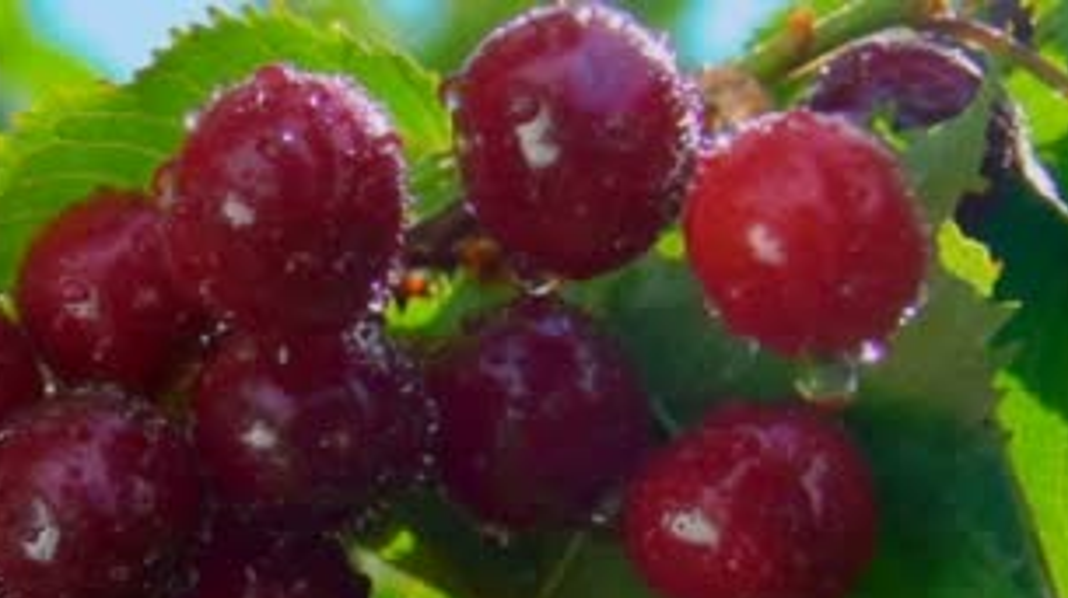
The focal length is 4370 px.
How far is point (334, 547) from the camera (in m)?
0.323
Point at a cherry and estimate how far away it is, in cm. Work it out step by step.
Location: (754, 519)
Edges: (632, 561), (870, 480)
Size in pixels = √((870 − 632)² + (561 − 480)²) = 251 px
Actual size ≈ 1.8 cm
Distance from the camera = focal length × actual size ÷ size in pixels = 4370 × 1.8 ÷ 251 = 31.3 cm
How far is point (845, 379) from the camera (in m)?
0.308
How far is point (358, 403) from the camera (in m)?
0.313
